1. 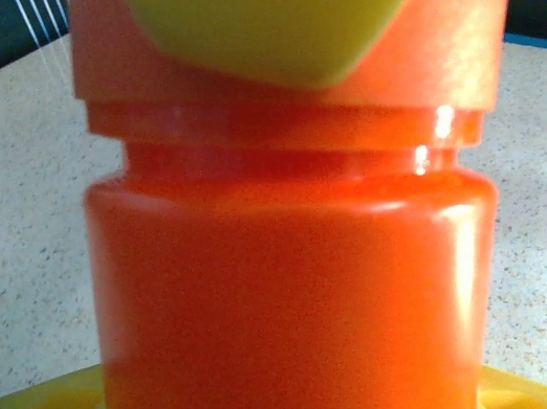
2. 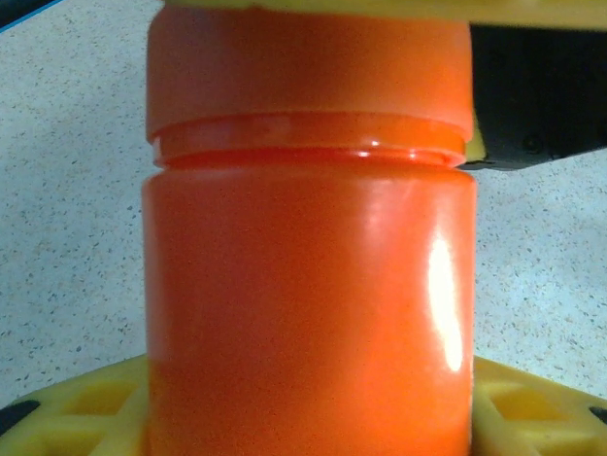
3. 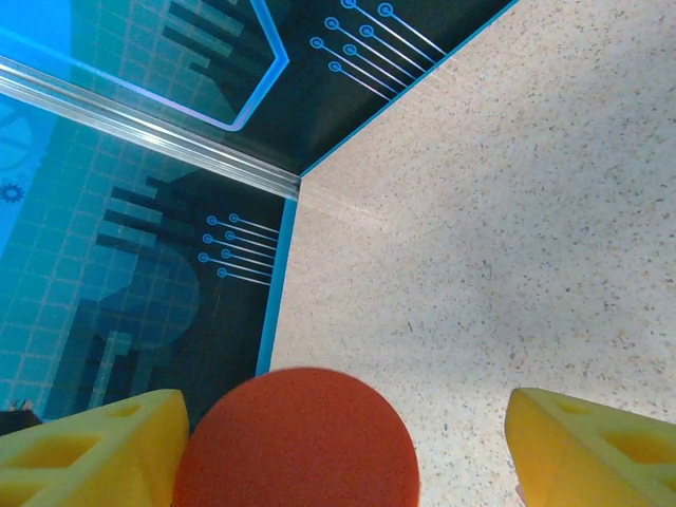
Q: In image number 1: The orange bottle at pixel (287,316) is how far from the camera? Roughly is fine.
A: 44 mm.
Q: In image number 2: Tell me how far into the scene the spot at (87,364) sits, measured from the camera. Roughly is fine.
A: 244 mm.
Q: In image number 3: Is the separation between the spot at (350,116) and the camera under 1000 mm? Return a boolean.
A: True
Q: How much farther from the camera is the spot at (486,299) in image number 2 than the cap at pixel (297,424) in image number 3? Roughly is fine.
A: 201 mm.
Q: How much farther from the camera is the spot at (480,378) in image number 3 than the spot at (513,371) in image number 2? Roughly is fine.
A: 258 mm.
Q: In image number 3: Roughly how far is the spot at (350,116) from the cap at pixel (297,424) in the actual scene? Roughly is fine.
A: 625 mm.
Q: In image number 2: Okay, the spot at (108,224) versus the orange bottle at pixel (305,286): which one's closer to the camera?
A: The orange bottle at pixel (305,286).
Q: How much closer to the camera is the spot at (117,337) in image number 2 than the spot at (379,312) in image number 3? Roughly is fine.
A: 210 mm.
